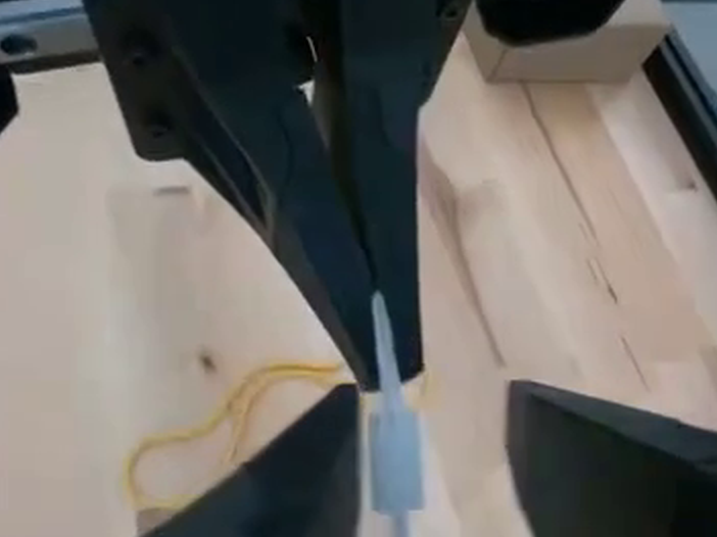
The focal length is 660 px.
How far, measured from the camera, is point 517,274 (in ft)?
1.165

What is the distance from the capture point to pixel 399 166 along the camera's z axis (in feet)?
0.390

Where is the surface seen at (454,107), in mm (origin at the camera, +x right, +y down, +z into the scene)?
(59, -98, 407)

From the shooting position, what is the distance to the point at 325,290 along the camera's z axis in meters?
0.114

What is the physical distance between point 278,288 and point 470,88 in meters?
0.188

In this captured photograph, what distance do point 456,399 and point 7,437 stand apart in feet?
0.641

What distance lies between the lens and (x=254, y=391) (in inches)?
11.71

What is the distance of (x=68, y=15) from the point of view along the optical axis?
12.7 centimetres

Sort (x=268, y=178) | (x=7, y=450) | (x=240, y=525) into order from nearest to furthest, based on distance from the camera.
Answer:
(x=240, y=525), (x=268, y=178), (x=7, y=450)

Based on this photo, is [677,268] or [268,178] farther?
[677,268]

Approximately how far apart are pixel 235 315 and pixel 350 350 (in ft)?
0.672

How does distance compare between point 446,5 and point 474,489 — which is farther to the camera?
point 474,489

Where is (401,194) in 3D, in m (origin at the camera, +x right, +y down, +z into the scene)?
(0.008, -0.013, 0.118)

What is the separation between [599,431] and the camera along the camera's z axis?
7.8 cm

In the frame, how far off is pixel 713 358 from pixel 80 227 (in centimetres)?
33.6

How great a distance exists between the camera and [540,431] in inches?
3.44

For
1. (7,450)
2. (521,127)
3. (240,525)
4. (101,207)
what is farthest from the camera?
(521,127)

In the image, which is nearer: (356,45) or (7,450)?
(356,45)

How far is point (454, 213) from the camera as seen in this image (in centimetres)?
36.7

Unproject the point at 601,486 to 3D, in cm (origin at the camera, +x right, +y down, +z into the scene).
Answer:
(2.7, 2.4, 7.2)

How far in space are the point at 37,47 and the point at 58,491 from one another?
0.195m

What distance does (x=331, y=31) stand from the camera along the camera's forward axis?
125mm

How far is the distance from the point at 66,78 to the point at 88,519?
23.2 centimetres
